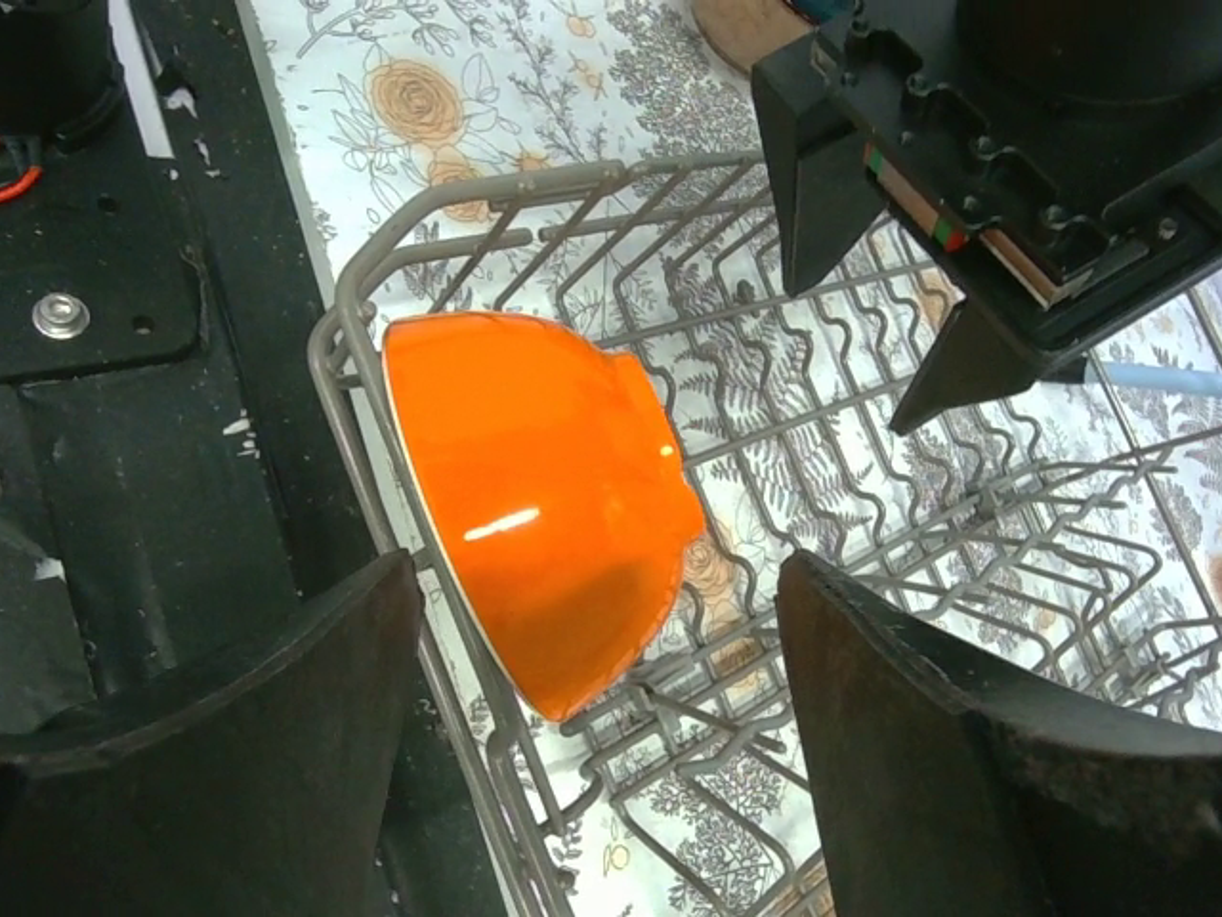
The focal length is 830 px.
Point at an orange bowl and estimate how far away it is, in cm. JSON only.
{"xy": [543, 457], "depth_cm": 18.5}
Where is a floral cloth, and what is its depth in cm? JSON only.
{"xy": [442, 90], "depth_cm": 34.0}
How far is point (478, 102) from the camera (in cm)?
34.7
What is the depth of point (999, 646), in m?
0.414
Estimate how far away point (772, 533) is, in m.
0.356
